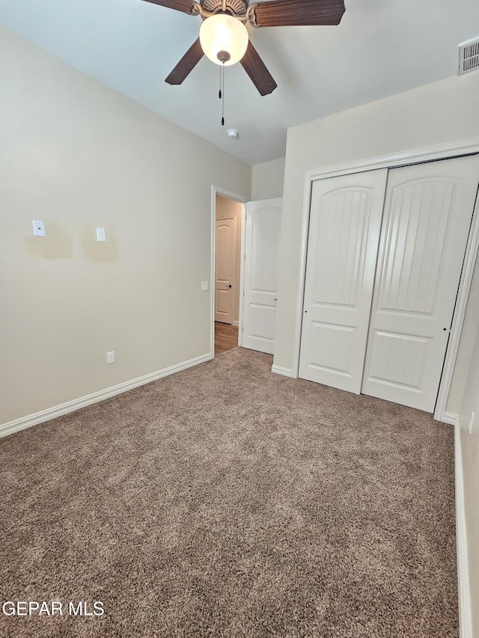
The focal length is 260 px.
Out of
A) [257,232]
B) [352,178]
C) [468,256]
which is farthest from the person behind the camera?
[257,232]

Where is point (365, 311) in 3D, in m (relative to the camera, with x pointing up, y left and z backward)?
(0.08, -1.27, -2.64)

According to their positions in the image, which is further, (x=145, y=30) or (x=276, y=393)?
(x=276, y=393)

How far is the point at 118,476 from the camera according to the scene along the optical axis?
1.70 meters

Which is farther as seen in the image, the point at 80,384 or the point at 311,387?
the point at 311,387

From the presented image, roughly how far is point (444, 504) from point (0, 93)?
12.7ft

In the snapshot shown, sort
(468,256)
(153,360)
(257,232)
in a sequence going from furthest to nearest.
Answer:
(257,232) > (153,360) > (468,256)

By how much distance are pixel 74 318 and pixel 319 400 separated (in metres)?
2.46

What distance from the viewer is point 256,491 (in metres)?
1.61

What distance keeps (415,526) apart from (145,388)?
250cm

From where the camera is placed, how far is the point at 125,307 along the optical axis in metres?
2.70

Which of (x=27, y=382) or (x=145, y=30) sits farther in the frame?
(x=27, y=382)

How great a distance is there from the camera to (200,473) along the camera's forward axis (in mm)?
1739

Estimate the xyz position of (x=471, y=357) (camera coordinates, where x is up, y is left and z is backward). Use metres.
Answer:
(-0.32, -1.91, -2.16)

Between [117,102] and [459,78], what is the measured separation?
9.26 ft

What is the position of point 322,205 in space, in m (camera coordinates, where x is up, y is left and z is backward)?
(1.20, -0.88, -2.76)

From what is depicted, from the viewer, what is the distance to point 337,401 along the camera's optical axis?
105 inches

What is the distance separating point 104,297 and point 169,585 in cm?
218

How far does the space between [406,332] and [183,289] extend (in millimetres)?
2448

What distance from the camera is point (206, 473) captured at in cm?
174

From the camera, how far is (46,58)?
6.39ft

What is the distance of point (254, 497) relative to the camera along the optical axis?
1.57 metres

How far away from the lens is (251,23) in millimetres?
1428
